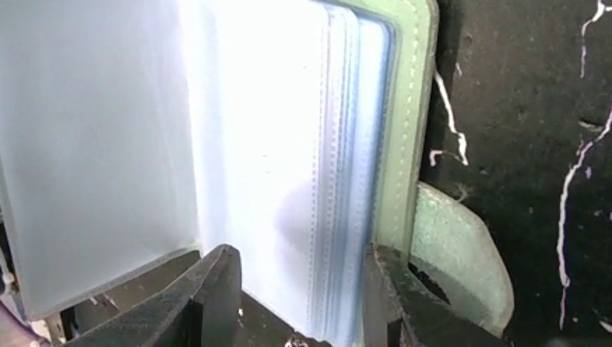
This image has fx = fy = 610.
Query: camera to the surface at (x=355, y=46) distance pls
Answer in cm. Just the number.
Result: 13.1
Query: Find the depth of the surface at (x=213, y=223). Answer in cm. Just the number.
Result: 19.0
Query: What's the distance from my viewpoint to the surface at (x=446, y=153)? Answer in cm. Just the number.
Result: 13.2
